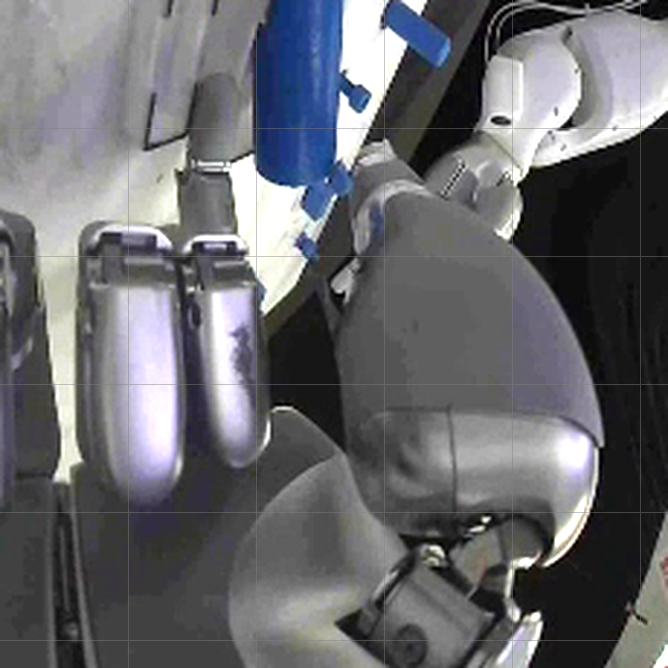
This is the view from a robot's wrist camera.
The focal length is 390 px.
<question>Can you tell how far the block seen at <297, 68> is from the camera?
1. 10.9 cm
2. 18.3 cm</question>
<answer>1</answer>
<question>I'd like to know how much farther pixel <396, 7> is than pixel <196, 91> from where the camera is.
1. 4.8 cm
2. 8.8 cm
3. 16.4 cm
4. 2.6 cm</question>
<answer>2</answer>
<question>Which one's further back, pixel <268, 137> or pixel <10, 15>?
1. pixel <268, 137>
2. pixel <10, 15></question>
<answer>1</answer>
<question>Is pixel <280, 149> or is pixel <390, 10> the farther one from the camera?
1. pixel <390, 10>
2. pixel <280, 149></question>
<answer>1</answer>
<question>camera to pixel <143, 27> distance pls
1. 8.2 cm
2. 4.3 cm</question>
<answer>1</answer>
